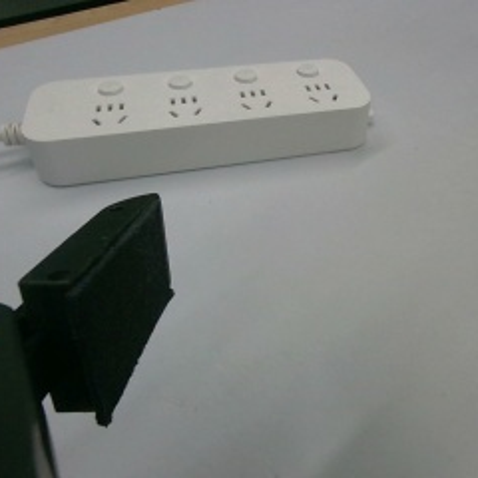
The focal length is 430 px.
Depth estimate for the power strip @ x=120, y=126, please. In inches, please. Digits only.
9.4
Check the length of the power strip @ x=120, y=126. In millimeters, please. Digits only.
198
